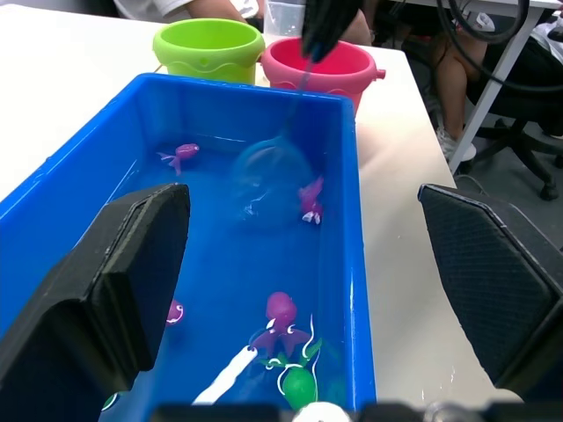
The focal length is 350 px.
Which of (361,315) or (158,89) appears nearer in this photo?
(361,315)

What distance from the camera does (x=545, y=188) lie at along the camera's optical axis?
4.676 ft

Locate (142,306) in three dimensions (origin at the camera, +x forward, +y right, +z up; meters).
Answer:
(0.064, -0.025, -0.018)

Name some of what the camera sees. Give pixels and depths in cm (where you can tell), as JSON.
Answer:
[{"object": "net", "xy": [263, 171]}, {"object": "clear cup", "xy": [283, 18]}, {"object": "pink fish", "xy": [180, 153], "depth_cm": 31.4}]

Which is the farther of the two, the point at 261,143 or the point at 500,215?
the point at 261,143

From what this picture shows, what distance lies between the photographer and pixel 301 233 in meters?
0.255

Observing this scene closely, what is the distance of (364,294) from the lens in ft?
0.496

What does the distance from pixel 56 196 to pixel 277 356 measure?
0.161 meters

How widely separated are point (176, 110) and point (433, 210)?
0.881 feet

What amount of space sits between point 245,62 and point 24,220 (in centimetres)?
22.9

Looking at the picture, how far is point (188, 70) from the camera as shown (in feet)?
1.039

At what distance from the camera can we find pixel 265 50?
332 millimetres

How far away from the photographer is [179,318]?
0.666 ft

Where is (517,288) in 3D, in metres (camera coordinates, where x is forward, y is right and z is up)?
(0.060, 0.042, -0.014)

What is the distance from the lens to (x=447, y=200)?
8.4cm

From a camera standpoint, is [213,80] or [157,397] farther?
[213,80]

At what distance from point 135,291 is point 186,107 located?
0.272 metres

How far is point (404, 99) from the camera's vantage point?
0.474 metres
